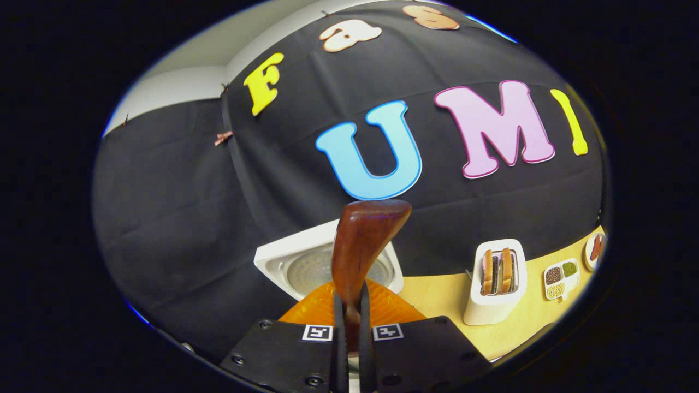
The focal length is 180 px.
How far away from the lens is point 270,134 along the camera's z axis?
62.0 centimetres

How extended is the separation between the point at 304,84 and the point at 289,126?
0.666 feet

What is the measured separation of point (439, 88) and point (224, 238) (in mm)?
1247

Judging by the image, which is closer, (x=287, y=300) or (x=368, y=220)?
(x=368, y=220)

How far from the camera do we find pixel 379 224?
0.261 feet

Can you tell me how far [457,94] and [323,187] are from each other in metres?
0.586

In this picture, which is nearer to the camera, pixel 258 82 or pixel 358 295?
pixel 358 295

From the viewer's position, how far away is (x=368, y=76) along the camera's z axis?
43.2 cm

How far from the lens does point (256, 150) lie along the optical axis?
25.45 inches

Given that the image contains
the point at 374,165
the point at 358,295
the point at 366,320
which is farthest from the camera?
the point at 374,165

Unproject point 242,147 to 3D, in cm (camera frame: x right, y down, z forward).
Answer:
(-49.5, -27.6, 66.2)

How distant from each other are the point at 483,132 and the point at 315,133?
552 mm

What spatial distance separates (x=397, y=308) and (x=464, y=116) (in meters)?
0.544

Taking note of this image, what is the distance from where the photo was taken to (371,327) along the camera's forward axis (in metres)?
0.070

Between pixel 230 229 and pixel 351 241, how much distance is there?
0.982 m

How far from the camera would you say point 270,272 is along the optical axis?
27.3cm

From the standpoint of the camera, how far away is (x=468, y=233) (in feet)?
1.626

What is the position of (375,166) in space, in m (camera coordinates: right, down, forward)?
(0.085, -0.122, 0.546)

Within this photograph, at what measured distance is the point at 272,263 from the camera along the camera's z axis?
276 mm

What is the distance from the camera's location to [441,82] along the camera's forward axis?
1.144 ft

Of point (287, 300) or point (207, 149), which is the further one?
point (287, 300)

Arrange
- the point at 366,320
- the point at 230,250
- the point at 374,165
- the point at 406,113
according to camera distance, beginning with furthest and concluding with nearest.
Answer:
the point at 230,250 > the point at 374,165 > the point at 406,113 > the point at 366,320

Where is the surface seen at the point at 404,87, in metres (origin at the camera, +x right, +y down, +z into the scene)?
(0.170, -0.393, 0.407)
